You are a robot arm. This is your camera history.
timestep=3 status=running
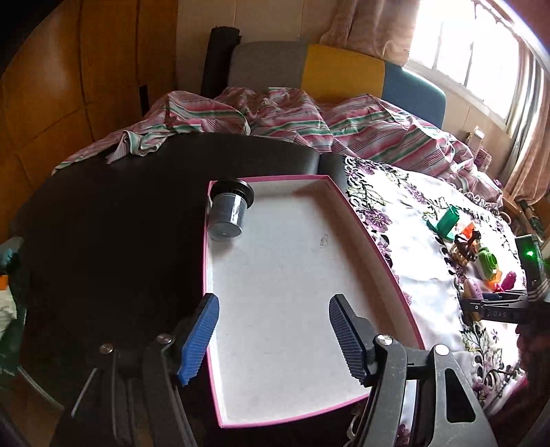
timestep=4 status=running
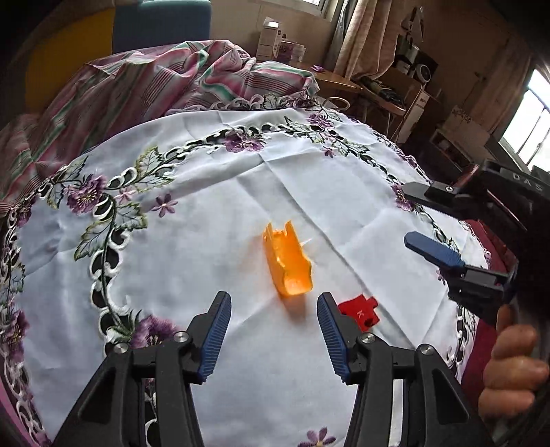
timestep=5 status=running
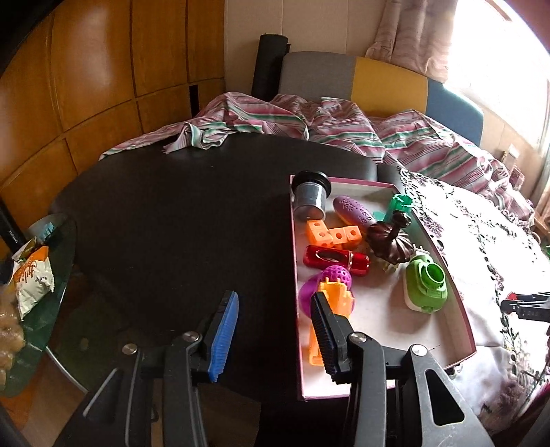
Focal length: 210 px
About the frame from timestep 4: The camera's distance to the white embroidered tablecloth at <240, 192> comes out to 23.6 centimeters.
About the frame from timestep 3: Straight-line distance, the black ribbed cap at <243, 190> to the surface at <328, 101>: 84.0 centimeters.
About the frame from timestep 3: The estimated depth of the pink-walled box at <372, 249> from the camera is 23.2 centimeters.
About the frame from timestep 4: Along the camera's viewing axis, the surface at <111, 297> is 14.0 centimeters out.
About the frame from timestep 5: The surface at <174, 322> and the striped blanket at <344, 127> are 73.9 centimeters apart.
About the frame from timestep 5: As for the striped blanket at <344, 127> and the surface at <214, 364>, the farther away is the striped blanket at <344, 127>.
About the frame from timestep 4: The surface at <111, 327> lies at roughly 12.6 centimeters from the camera.
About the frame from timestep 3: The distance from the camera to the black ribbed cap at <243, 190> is 26.1 centimeters.
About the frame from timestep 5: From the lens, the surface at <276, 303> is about 21.2 centimeters away.
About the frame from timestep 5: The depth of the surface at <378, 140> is 61.0 centimeters.
